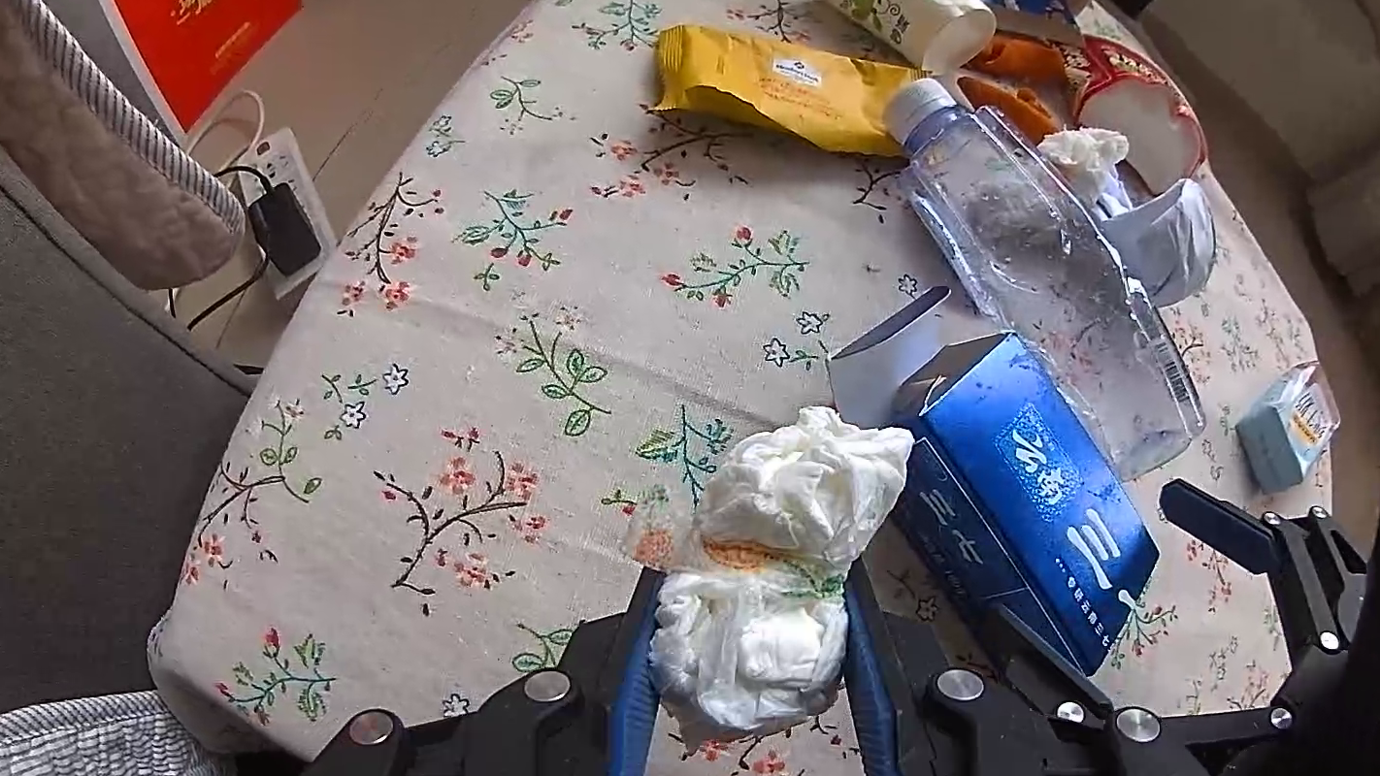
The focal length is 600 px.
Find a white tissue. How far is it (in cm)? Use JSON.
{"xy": [752, 631], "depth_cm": 9.4}
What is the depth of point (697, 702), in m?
0.091
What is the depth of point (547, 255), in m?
0.194
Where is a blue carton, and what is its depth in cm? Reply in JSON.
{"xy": [1016, 509], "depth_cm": 16.7}
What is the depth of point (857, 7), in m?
0.249
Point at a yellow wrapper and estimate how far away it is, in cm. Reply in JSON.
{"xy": [773, 84], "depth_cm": 22.5}
